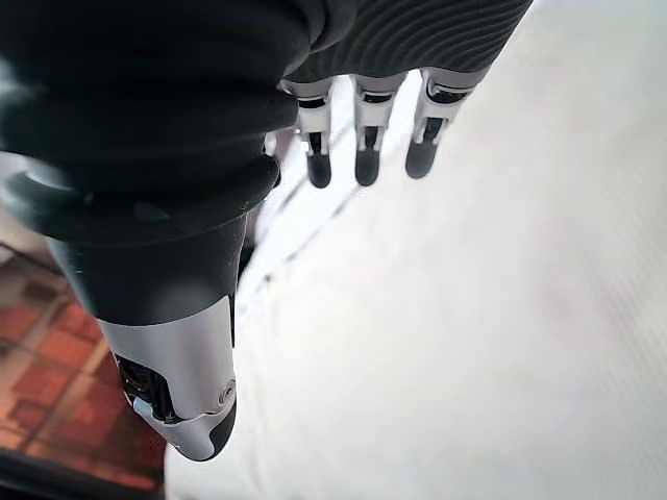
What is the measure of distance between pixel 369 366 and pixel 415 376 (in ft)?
0.17

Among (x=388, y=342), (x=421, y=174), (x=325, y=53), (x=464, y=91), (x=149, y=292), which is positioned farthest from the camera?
(x=388, y=342)

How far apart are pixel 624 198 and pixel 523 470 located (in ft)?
0.56

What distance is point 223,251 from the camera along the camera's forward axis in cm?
6.4

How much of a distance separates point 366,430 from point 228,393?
0.23m

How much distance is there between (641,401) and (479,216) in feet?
0.50

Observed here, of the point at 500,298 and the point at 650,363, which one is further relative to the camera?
the point at 500,298

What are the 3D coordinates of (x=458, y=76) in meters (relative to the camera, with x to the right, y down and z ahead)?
(0.041, -0.055, 0.096)

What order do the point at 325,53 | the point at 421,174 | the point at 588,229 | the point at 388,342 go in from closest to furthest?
the point at 325,53, the point at 421,174, the point at 588,229, the point at 388,342

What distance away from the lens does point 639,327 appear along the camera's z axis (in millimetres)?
163

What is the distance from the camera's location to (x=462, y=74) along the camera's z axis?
94mm

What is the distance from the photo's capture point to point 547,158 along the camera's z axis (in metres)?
0.24

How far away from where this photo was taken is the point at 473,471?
21.9cm

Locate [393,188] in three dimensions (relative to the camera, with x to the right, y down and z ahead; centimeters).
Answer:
(8.4, -8.7, 36.6)

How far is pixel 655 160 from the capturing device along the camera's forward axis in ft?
0.59

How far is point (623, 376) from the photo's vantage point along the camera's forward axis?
16.5 centimetres

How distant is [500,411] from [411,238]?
16.0cm

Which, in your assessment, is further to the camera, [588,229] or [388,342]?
[388,342]

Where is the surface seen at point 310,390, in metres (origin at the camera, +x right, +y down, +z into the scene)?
(-0.009, 0.135, 0.355)

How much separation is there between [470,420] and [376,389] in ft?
0.27

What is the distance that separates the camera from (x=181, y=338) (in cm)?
6.9

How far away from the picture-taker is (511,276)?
22.3 centimetres

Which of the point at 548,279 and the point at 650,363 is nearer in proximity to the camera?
the point at 650,363
